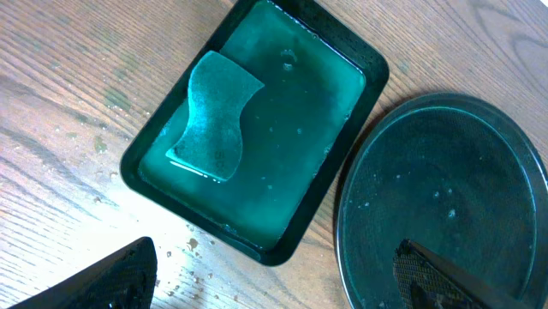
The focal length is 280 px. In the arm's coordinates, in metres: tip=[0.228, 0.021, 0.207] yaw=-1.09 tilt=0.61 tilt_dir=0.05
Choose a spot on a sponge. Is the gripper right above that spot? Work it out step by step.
Sponge: at (214, 116)
Where the gripper would land: (218, 203)
Offset right in the image ≈ -0.010 m
Offset up in the image ≈ 0.087 m
Image right, in the arm's axes = (cos(yaw), sin(yaw)) = (cos(-1.09), sin(-1.09)) = (0.462, -0.887)
Image up, in the arm's axes = (-sin(yaw), cos(yaw)) = (0.887, 0.462)
Move = offset right × image right + offset up × image up = -0.010 × (0.462, -0.887) + 0.087 × (0.887, 0.462) = (0.073, 0.049) m
New position = tip + move = (0.228, 0.021) + (0.073, 0.049) = (0.301, 0.070) m
Distance to move = √(0.073² + 0.049²) = 0.088 m
Lined up (within 0.02 m)? 0.088 ≥ 0.02, so no
